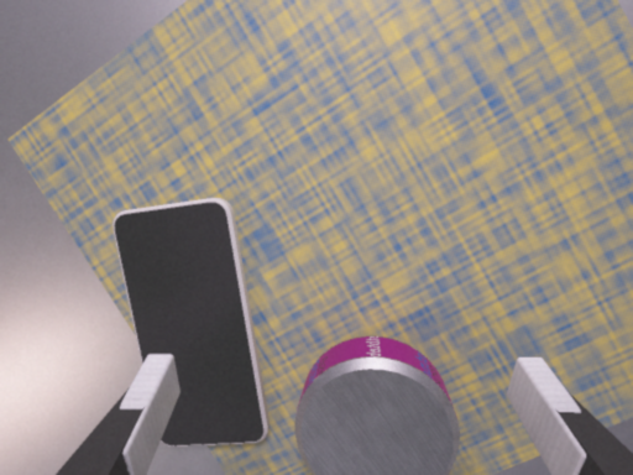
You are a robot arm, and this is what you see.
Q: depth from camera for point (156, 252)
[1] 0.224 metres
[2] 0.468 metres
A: [1]
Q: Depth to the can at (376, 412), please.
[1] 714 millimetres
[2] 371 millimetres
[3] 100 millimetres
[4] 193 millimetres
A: [4]
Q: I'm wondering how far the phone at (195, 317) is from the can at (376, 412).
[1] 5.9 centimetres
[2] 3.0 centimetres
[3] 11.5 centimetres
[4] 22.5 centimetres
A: [3]
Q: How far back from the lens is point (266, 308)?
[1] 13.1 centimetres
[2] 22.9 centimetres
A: [2]
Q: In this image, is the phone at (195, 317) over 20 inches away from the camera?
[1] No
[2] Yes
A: [1]
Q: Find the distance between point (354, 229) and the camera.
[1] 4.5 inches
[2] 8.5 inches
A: [2]
